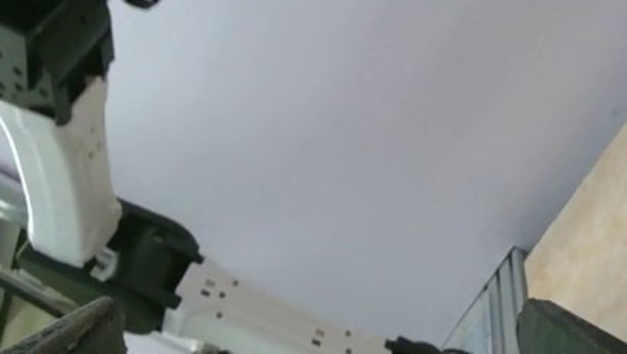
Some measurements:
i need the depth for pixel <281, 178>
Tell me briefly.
Pixel <281, 178> has a depth from the camera of 88.5cm.
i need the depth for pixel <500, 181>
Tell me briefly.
Pixel <500, 181> appears at a camera distance of 82.1cm.
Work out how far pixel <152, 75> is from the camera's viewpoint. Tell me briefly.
Pixel <152, 75> appears at a camera distance of 86.0cm.
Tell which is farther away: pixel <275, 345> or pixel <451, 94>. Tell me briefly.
Comparing pixel <451, 94> and pixel <275, 345>, the more distant object is pixel <451, 94>.
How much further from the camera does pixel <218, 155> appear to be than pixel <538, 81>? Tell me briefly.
The front-to-back separation from pixel <538, 81> back to pixel <218, 155> is 13.0cm.
